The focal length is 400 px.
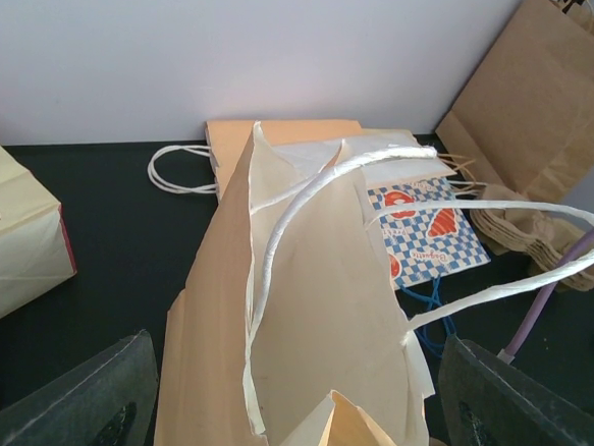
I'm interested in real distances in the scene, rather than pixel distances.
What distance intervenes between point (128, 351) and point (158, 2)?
20.36 inches

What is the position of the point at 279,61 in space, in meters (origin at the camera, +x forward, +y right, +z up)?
(0.610, -0.027, 0.248)

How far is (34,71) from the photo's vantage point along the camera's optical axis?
0.491 metres

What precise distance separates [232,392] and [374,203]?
0.446m

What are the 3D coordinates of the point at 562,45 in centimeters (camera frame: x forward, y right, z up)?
(59.1, 39.9, 26.7)

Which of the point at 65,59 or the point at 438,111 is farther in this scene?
the point at 438,111

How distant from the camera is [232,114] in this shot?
0.654 m

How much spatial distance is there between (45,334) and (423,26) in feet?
2.253

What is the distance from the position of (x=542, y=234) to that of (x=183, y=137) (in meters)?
0.585

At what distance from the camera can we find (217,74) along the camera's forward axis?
589mm

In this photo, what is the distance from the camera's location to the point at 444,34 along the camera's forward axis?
0.684 m

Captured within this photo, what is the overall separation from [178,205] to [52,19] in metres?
0.259

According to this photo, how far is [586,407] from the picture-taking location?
0.510 metres

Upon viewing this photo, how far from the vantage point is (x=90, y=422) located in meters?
0.068

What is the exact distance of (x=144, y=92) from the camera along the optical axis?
1.859ft

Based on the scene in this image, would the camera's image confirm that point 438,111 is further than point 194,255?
Yes

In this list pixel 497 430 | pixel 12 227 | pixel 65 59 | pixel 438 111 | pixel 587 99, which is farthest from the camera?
pixel 438 111

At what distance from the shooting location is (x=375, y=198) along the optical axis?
0.592 m

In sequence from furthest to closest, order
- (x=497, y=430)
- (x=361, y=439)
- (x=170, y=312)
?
(x=170, y=312), (x=361, y=439), (x=497, y=430)

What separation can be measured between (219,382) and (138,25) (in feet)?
1.540

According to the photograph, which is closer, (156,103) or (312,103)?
(156,103)

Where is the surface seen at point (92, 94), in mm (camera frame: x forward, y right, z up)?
(541, -281, 177)

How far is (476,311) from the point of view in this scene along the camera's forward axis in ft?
1.858
